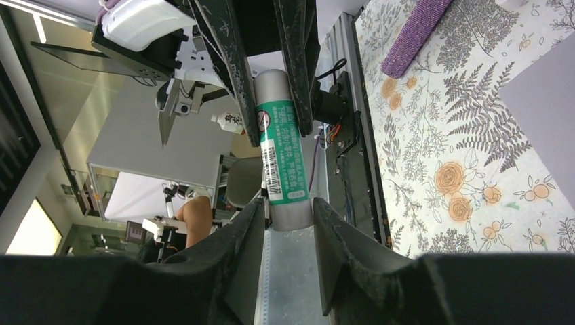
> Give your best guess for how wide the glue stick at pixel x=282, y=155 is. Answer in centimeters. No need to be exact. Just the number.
2
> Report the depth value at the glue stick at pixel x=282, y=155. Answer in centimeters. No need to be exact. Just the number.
13
